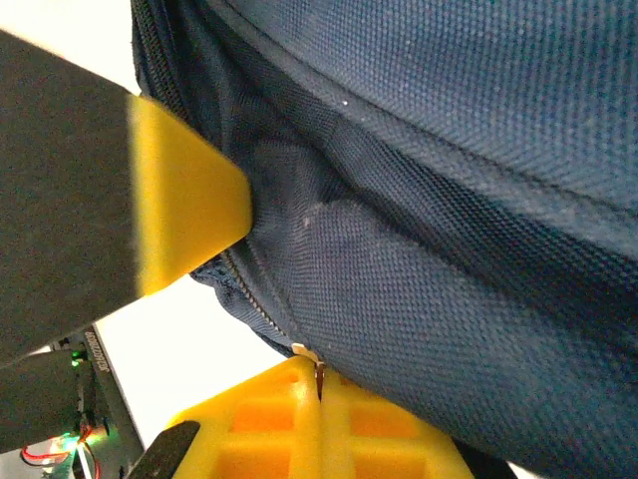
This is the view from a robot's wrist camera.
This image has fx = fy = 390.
I'd like the distance from the camera to the spot at pixel (x=230, y=334). (Unit: mm) Format: JSON
Answer:
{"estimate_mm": 177}
Relative to the camera, is the spot at pixel (x=121, y=422) nearer than the spot at pixel (x=76, y=234)? Format: JSON
Answer:
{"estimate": false}
Camera distance of the spot at pixel (x=198, y=208) (mm)? Format: JSON
Answer:
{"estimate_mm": 77}
